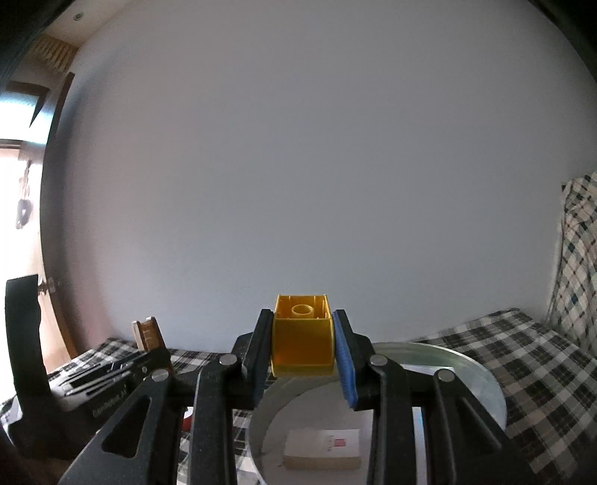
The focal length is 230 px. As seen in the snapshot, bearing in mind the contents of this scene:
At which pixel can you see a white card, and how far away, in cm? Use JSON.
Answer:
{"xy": [323, 444], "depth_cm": 17.0}

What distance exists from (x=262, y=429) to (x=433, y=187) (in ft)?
1.467

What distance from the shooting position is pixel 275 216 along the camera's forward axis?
15.43 inches

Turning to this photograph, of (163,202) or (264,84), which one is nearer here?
(264,84)

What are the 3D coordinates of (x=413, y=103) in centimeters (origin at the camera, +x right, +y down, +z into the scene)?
(21.0, -28.7, 31.6)

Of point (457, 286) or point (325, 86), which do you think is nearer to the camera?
point (325, 86)

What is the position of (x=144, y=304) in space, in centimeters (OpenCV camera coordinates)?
(-39.7, 12.0, 47.3)

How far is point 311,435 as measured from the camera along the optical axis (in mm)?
184

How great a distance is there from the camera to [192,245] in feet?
1.399

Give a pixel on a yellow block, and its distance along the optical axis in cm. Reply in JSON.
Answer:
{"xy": [300, 341], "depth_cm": 10.9}

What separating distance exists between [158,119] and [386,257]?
58.6cm

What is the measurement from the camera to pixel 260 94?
349mm

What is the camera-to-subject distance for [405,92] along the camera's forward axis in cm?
31.3

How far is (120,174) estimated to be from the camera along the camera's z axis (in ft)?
1.416

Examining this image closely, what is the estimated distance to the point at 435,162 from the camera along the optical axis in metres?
0.334

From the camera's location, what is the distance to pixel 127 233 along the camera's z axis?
453 mm

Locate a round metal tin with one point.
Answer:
[481, 377]

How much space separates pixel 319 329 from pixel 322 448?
161 mm

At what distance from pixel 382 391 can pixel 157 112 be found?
631mm
